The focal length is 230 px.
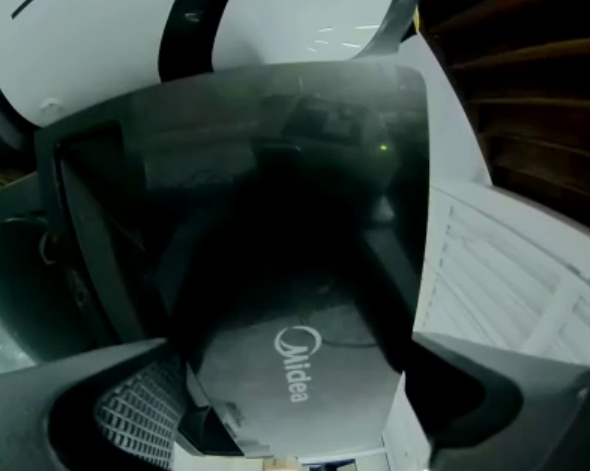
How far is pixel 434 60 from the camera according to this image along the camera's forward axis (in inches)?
47.96

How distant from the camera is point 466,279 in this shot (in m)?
2.340

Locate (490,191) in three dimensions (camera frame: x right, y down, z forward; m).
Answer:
(1.662, -0.369, 1.543)

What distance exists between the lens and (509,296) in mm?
1636

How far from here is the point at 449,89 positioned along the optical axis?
131.2 cm

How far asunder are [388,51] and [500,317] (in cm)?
261.8

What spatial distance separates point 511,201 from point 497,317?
4.215ft

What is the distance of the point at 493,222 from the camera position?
1553 mm

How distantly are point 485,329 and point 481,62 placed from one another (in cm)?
256.2

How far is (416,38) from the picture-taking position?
1151mm

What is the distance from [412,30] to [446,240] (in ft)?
9.754

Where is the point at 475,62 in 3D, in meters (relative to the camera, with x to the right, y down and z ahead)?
(1.107, -1.070, 0.947)

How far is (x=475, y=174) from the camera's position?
168.2cm

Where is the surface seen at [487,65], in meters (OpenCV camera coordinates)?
(1.199, -1.066, 0.935)

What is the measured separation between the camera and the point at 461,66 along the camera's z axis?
108.0 cm

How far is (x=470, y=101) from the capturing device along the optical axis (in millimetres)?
1246

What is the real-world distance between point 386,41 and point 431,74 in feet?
4.551
